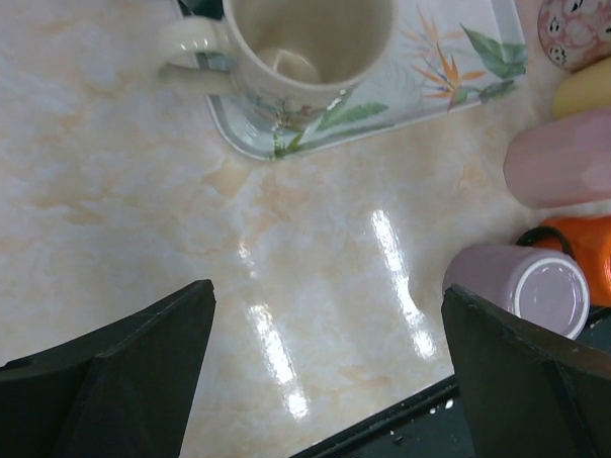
the orange mug near 604,245 sideways distance from gripper (centimeters; use signs: + is left): -23
fingertips to the cream mug near 300,53 along approach axis (centimeters): 25
the leaf-patterned tray near 457,56 sideways distance from gripper (centimeters; use signs: + is left): -13
L/R of the cream mug near 300,53 w.r.t. gripper: left
